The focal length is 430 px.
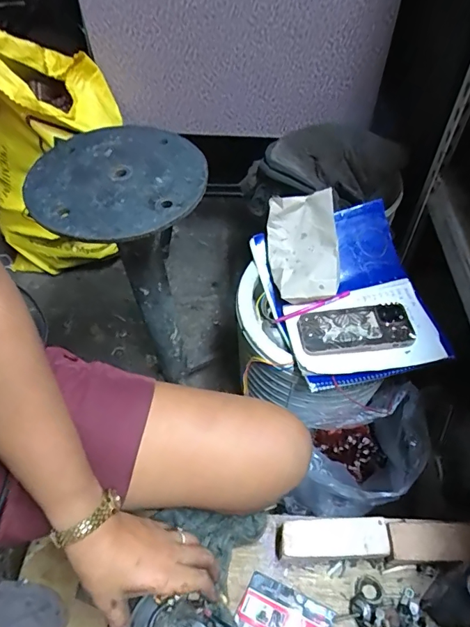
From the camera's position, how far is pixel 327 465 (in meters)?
0.612

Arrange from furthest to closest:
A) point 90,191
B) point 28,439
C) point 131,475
point 90,191 > point 131,475 > point 28,439

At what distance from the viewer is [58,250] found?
1.129 m

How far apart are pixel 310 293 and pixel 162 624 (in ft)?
1.502

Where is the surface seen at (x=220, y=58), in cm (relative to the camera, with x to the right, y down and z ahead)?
(-2.6, -48.8, 84.5)

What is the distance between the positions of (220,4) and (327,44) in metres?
0.202

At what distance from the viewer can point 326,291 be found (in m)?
0.663

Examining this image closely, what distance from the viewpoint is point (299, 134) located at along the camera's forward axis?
86.0 centimetres

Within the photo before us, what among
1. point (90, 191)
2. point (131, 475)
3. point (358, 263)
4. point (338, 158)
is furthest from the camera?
point (338, 158)

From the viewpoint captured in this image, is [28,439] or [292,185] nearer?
[28,439]

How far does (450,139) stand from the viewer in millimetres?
713

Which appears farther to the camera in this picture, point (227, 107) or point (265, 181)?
point (227, 107)

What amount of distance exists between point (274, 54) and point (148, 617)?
895mm

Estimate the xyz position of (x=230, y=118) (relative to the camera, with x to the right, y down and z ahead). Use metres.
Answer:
(-0.007, -0.421, 0.947)

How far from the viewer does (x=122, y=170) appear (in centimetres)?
54.4

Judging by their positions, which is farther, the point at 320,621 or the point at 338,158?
the point at 338,158

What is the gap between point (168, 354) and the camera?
33.59 inches

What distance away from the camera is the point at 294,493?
2.147 ft

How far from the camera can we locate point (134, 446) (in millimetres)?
422

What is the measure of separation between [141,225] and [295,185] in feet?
1.203

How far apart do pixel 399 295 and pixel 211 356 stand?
1.606 ft

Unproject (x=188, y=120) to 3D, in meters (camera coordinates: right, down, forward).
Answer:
(-0.100, -0.422, 0.966)

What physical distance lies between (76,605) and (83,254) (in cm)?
85.0
